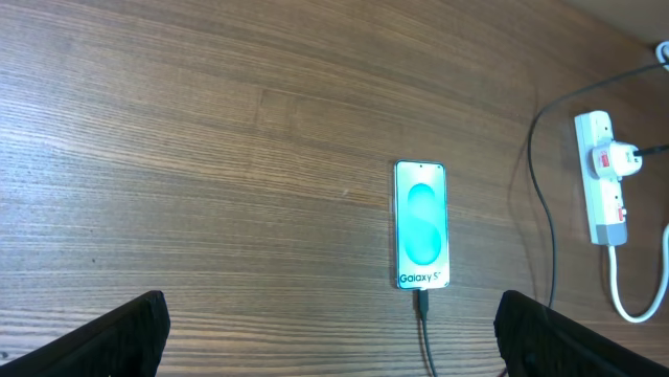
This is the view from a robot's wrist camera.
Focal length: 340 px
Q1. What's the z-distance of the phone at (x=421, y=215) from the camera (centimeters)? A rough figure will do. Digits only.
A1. 39

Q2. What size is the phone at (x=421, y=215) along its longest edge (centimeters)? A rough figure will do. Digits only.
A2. 15

